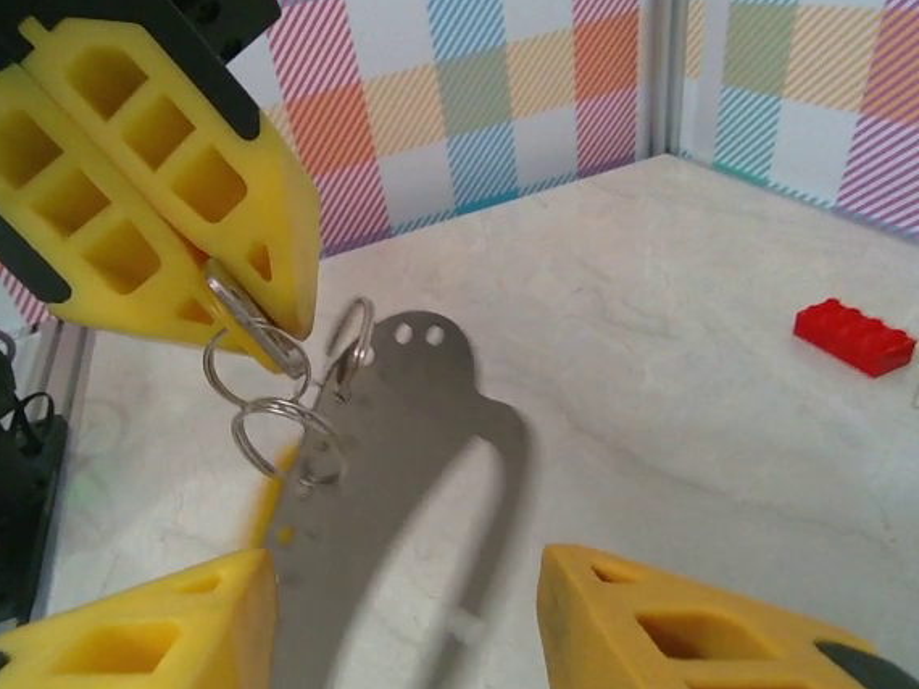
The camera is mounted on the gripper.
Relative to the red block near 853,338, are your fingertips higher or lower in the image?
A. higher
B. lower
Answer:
B
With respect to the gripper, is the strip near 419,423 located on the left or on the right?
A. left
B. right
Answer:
B
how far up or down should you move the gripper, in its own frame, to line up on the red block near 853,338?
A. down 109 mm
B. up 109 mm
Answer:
A
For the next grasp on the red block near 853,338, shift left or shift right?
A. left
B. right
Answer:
B
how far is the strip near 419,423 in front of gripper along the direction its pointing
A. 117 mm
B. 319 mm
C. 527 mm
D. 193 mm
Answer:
B
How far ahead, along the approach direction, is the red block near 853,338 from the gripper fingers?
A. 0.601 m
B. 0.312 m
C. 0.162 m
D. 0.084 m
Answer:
B
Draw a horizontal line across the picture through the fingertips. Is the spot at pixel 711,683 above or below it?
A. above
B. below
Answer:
B
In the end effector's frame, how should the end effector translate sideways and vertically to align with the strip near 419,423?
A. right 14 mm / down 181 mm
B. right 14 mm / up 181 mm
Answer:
A
